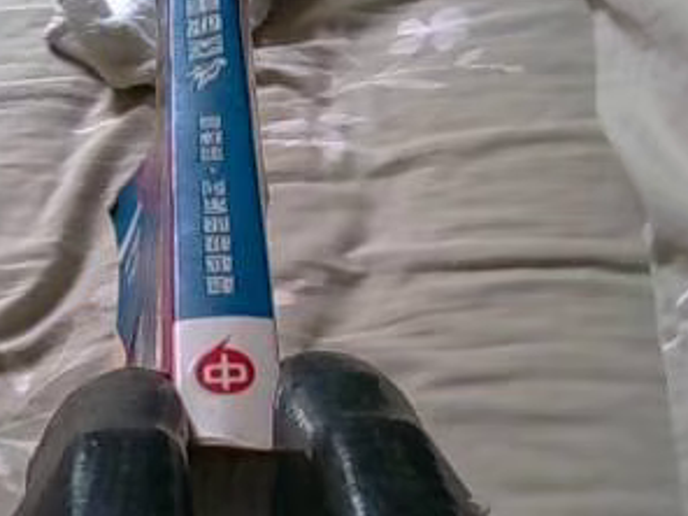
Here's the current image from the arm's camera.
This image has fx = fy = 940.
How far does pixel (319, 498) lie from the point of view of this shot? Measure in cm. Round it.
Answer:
Around 7 cm
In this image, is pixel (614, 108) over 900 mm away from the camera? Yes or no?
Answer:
No
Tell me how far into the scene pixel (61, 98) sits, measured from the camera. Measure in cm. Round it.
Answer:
Around 54 cm
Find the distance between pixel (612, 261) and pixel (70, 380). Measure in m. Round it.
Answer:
Around 0.24 m
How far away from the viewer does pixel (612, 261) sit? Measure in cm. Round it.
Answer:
Around 41 cm
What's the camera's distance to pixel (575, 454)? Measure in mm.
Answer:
Around 347 mm
